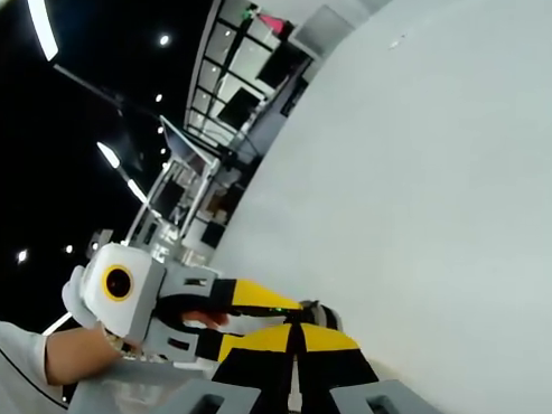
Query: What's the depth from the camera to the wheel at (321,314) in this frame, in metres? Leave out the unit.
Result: 0.13
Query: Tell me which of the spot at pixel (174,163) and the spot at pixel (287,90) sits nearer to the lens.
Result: spot at pixel (287,90)
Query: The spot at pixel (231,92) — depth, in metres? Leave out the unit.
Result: 4.00
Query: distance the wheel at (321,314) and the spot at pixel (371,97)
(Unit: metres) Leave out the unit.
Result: 0.28
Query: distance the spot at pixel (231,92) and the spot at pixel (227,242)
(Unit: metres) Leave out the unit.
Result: 4.18
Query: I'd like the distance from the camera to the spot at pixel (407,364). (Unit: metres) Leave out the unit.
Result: 0.08
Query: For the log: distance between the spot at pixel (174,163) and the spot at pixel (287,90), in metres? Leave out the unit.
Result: 4.14
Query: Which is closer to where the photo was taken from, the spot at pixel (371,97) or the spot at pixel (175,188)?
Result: spot at pixel (371,97)
